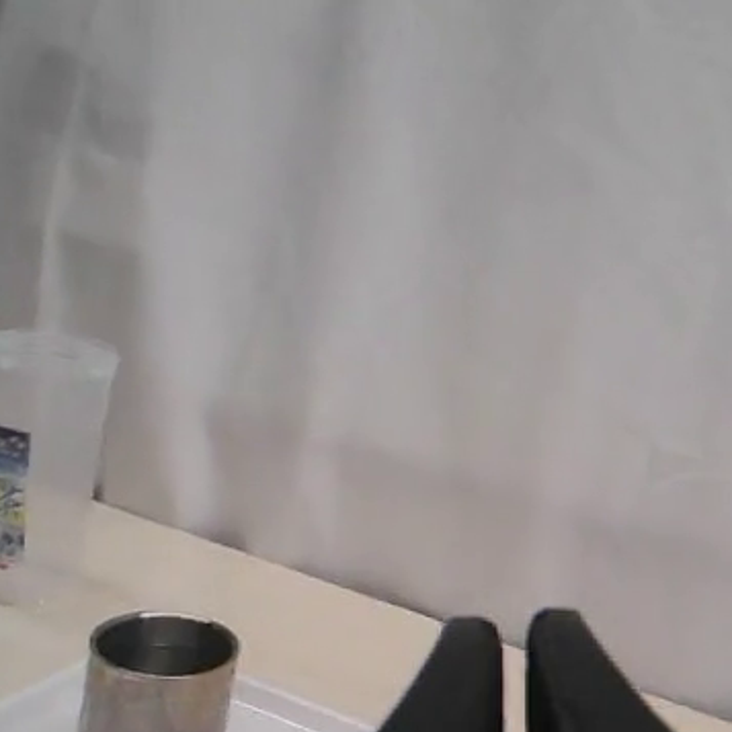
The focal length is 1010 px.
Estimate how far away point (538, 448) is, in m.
0.749
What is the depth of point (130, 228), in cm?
82.6
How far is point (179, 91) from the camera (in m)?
0.785
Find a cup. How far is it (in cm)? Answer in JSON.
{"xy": [158, 681], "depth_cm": 47.2}
